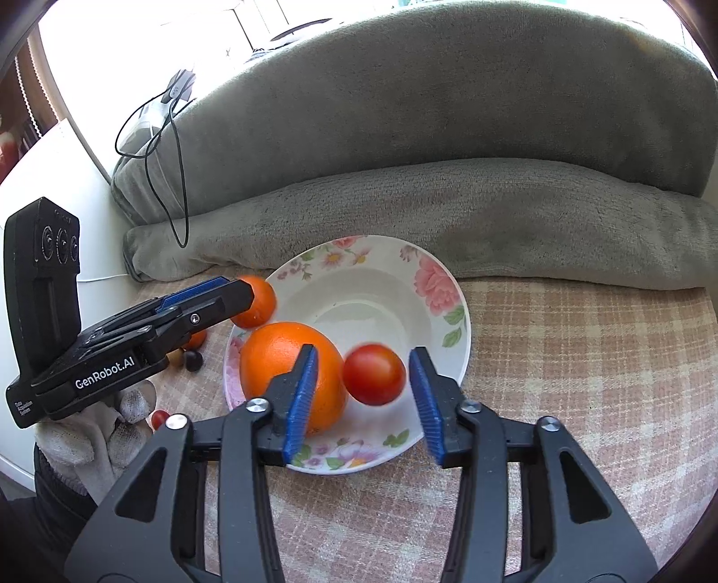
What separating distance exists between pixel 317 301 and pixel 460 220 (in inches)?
5.13

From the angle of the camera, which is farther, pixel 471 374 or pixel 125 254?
pixel 125 254

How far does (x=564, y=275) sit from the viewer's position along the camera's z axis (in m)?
0.17

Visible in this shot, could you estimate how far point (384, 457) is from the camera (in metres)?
0.12

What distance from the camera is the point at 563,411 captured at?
0.404 feet

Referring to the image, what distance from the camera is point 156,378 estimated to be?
0.25 metres

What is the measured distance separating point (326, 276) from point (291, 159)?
4.42 inches

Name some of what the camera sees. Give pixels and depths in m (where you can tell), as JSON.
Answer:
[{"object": "mandarin", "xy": [260, 301], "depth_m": 0.178}, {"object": "red tomato", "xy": [374, 375], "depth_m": 0.120}, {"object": "cherry tomato", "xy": [158, 418]}, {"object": "floral bowl", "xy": [442, 287], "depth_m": 0.175}, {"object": "big orange", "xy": [278, 359], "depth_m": 0.137}]

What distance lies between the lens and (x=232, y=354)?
19.7 cm

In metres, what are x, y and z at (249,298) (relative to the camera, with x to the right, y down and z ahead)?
(-0.066, 0.009, 0.153)

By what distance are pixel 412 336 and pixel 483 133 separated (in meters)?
0.15

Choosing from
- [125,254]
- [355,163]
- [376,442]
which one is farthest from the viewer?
[125,254]

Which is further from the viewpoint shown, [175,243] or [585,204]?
[175,243]

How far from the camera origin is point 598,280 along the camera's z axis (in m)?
0.15

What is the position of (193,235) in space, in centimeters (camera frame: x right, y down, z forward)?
(-21.0, -6.0, 29.8)

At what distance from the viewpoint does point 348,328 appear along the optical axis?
21.1 cm

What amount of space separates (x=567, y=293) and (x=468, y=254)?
87mm

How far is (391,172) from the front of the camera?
19.9cm
